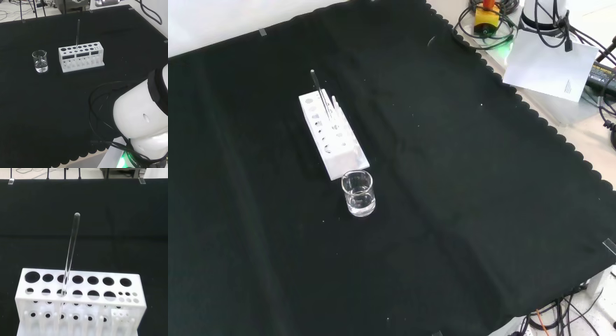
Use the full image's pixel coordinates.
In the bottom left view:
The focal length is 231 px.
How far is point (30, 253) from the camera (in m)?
0.62
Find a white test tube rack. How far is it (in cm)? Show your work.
Location: (80, 301)
Edge pixels: (15, 301), (145, 301)
Apparent span = 145 - 15 = 130 px
Real span: about 22.7 cm
Distance from the camera = focal length * real span / apparent span = 231 * 22.7 / 130 = 40.3 cm
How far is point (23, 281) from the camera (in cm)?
43.7
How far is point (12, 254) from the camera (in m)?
0.61
